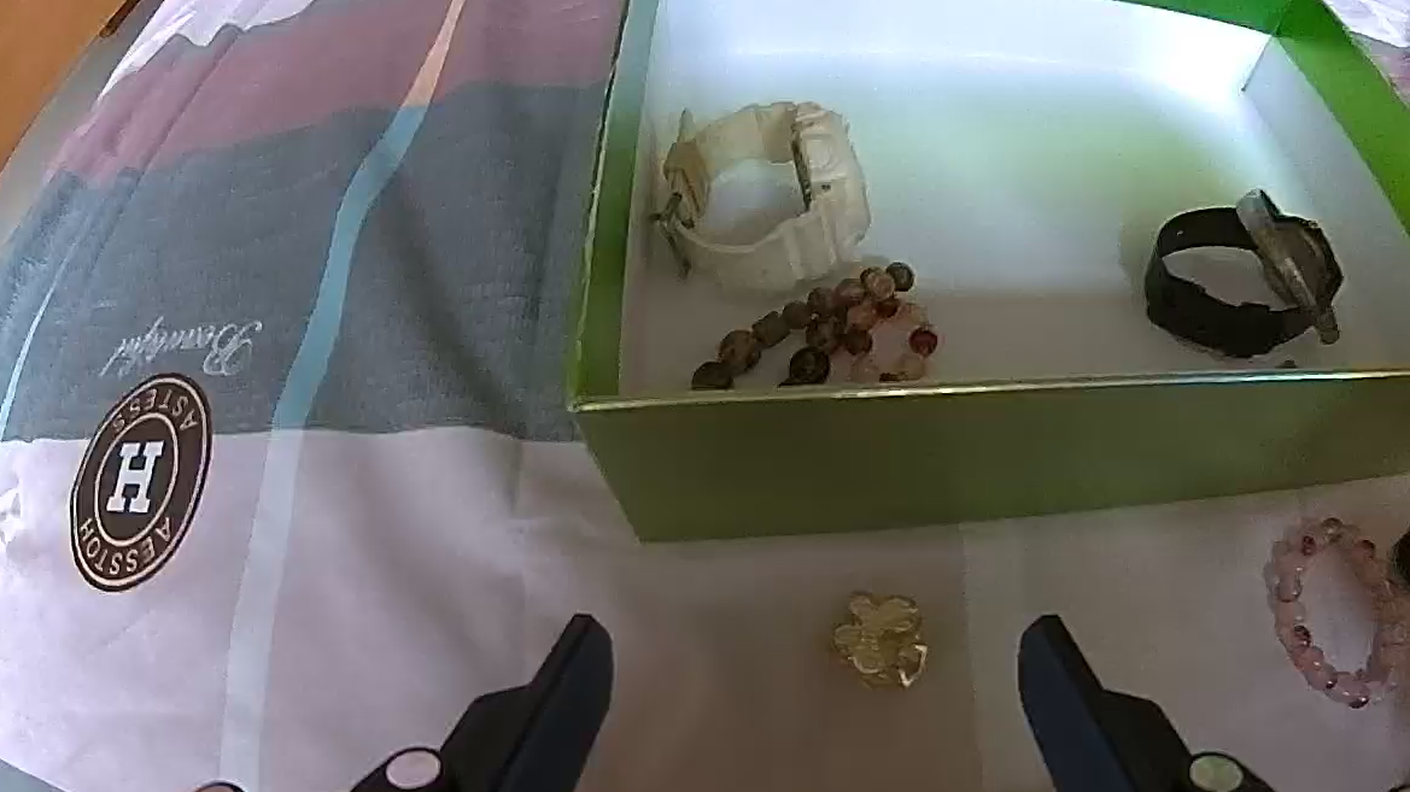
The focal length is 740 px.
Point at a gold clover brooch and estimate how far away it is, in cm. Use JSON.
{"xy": [879, 639], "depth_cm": 17.5}
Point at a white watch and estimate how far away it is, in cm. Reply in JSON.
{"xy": [762, 199], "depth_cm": 23.6}
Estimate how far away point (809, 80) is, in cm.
26.5
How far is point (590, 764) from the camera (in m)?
0.159
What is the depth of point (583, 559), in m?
0.181
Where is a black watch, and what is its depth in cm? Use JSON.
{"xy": [1246, 270], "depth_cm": 23.7}
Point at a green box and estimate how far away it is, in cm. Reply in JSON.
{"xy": [1053, 453], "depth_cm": 15.2}
